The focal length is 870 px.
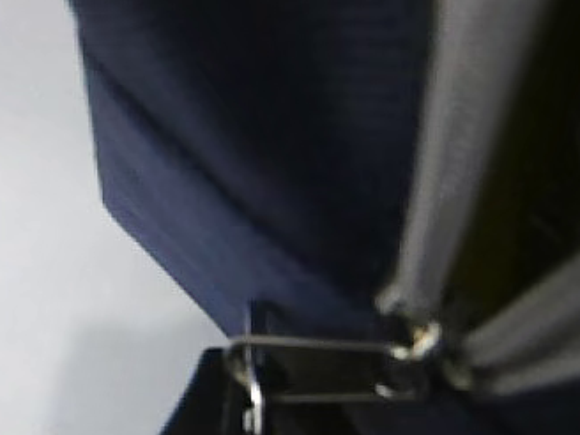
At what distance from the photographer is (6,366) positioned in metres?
0.184

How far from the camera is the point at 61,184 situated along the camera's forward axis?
19.9cm

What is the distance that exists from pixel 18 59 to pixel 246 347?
0.419ft

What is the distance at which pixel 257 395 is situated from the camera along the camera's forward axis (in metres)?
0.101

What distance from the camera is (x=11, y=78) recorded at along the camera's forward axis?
20.7cm

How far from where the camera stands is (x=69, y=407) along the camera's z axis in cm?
18.2

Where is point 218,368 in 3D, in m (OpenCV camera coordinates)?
(-0.009, 0.019, 0.108)

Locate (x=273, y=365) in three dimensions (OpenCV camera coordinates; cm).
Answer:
(-0.2, 1.8, 10.8)

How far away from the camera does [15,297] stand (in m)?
0.189

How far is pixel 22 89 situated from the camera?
0.207 meters

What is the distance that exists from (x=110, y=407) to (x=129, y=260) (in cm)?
3.3

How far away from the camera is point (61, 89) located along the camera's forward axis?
0.207m

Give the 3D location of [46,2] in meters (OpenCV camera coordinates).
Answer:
(-0.061, -0.054, 0.215)

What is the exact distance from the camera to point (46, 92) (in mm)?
207

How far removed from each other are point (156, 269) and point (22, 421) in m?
0.043
